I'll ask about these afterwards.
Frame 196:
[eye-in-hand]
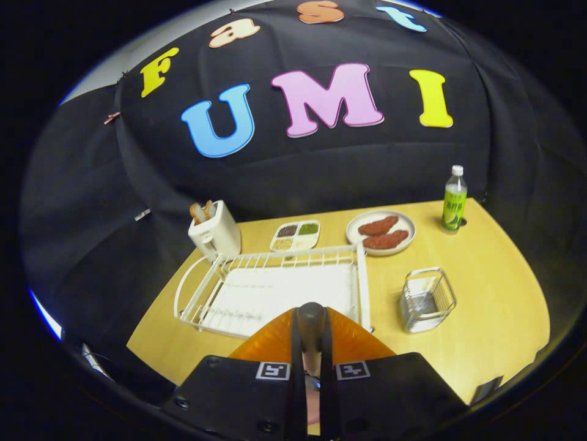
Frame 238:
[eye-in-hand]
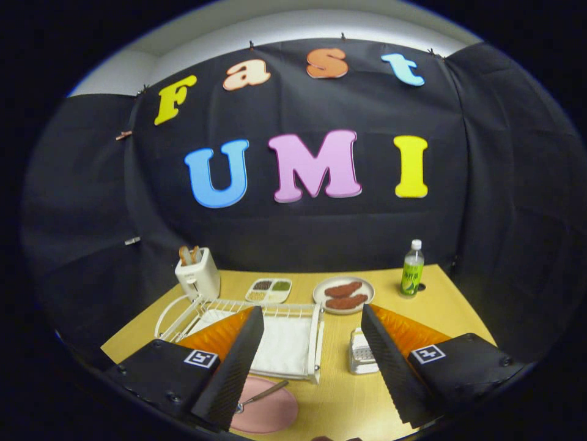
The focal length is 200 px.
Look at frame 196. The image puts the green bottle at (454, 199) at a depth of 0.38 metres.
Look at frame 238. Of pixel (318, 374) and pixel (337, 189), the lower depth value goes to pixel (318, 374).
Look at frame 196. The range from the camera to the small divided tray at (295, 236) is 0.64 metres.
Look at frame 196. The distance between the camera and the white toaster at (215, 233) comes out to 0.58 metres.
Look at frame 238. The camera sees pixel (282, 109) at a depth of 0.72 metres.
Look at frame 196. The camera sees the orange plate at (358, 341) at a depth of 0.08 metres.
